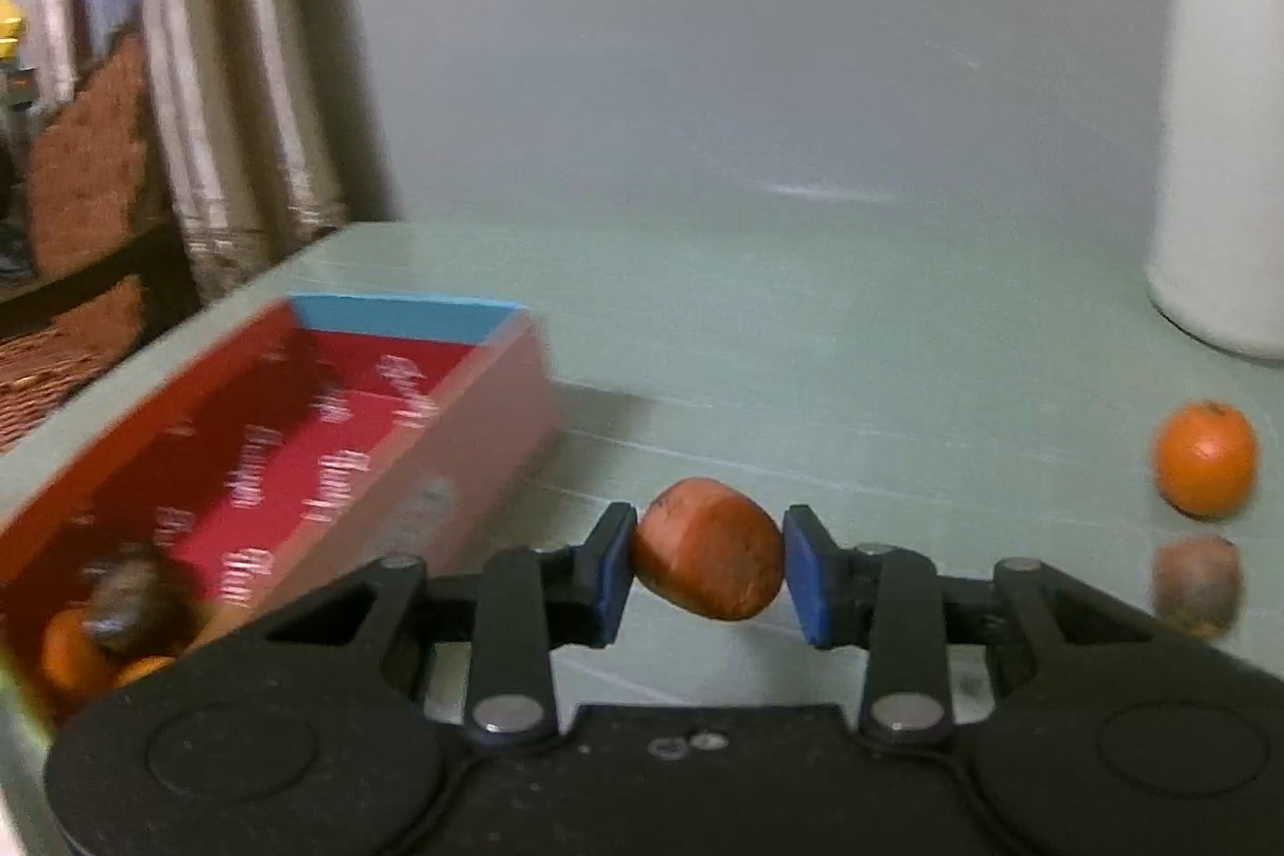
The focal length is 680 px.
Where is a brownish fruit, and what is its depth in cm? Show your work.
Position in the image: (704, 547)
Endpoints: (681, 606), (743, 495)
Size in pixels = √((743 − 681)² + (606 − 495)²) = 127 px
Physical size ≈ 2.5 cm
Depth = focal length × physical size ÷ size in pixels = 680 × 2.5 ÷ 127 = 13.4 cm
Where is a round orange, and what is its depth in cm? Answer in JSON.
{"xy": [1204, 457], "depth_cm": 17.9}
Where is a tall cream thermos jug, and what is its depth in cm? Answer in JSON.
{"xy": [1249, 64], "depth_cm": 20.4}
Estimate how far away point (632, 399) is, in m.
0.30
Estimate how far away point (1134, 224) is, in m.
0.37
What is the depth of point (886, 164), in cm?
44.1
